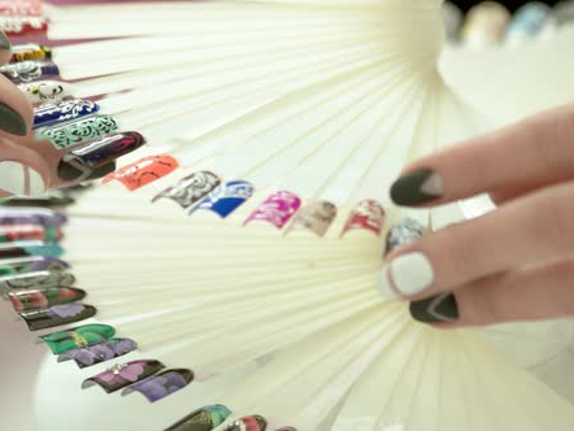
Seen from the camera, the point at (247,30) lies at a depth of 11.6 inches.
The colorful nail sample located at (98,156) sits 10.7 inches from the camera.
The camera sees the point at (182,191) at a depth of 11.3 inches.
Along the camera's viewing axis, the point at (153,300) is 11.0 inches out.
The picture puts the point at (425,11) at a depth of 11.2 inches.
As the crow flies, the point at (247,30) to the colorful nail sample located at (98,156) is 2.1 inches.
